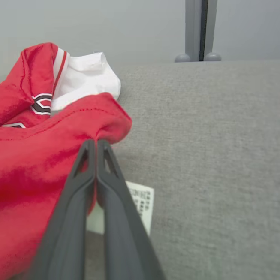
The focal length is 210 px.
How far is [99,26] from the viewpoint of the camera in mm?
546

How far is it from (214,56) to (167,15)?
0.154 m

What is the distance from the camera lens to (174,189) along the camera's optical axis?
0.149 meters

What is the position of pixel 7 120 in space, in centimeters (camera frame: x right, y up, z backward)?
(-12.1, 1.8, -17.2)

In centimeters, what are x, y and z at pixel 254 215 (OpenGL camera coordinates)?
(6.5, -4.3, -13.4)

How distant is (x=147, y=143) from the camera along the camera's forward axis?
18.1 centimetres

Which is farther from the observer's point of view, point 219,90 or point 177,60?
point 177,60

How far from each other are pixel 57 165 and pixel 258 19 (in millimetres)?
539

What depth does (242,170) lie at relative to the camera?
155mm

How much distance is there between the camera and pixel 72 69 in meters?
0.235

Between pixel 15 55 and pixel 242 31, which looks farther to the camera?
pixel 15 55

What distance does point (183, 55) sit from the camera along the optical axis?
0.564 meters

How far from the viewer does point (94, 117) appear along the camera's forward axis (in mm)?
113

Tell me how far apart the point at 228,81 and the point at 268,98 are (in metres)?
0.046

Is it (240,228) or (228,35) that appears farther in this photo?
(228,35)

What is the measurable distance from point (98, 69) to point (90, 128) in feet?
0.486

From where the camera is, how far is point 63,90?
215 mm
